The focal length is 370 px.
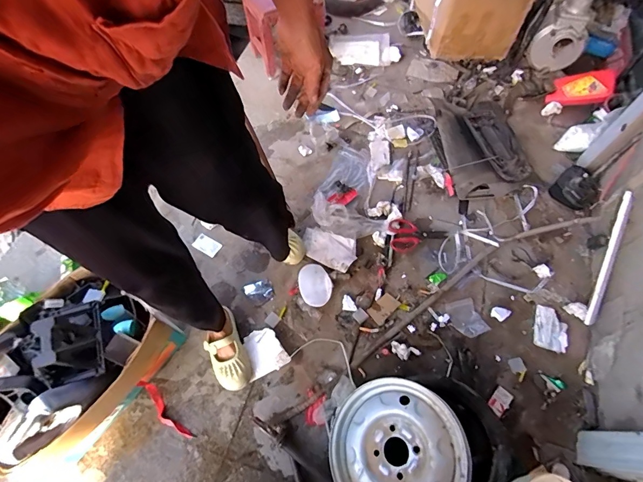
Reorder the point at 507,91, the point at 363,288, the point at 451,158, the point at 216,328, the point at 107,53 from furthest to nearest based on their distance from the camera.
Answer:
the point at 507,91 → the point at 451,158 → the point at 363,288 → the point at 216,328 → the point at 107,53

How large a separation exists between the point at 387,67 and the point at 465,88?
1.114 feet

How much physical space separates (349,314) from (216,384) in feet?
1.418

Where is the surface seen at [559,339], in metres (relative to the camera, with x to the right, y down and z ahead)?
(0.687, 0.286, 1.055)

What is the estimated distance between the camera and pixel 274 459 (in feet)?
3.115

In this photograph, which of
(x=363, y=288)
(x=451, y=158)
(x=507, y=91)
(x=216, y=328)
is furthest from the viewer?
(x=507, y=91)

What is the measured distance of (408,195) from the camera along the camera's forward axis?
4.287ft

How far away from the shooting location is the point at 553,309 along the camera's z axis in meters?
1.102

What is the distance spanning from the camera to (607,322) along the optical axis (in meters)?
1.033

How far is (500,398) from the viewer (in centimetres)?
101.3

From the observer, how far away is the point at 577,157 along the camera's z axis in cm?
132.8

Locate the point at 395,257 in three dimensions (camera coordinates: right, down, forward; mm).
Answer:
(244, 54, 1203)

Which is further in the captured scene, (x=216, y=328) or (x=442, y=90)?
(x=442, y=90)

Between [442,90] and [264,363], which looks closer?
[264,363]

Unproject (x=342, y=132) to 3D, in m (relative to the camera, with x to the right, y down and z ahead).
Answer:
(0.081, -0.425, 1.429)

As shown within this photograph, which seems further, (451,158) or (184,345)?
(451,158)

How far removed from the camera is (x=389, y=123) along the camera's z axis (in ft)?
4.766

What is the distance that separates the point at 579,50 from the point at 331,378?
1486 mm

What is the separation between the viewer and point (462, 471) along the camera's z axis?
0.784 meters

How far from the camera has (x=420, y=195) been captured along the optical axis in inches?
51.70

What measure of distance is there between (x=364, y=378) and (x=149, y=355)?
570 mm

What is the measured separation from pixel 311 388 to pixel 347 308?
9.98 inches

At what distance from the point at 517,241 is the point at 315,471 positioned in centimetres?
92.9
